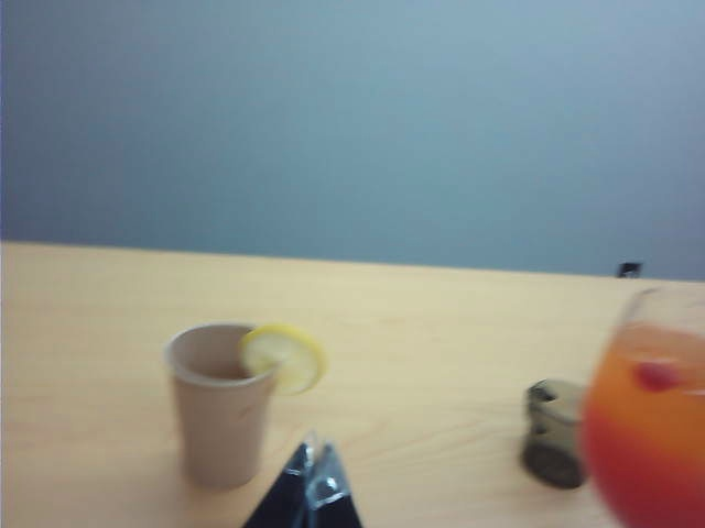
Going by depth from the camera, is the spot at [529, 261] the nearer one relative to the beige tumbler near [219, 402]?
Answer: No.
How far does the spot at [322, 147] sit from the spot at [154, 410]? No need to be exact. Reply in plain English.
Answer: The vector from the spot at [154, 410] to the spot at [322, 147] has a length of 1.4 metres.
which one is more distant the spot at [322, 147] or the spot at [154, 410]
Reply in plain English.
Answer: As for the spot at [322, 147] and the spot at [154, 410], the farther away is the spot at [322, 147].
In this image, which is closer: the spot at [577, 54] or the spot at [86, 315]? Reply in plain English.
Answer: In the depth comparison of the spot at [577, 54] and the spot at [86, 315], the closer one is the spot at [86, 315].
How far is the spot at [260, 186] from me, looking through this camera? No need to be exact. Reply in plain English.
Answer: The depth of the spot at [260, 186] is 1.7 metres.
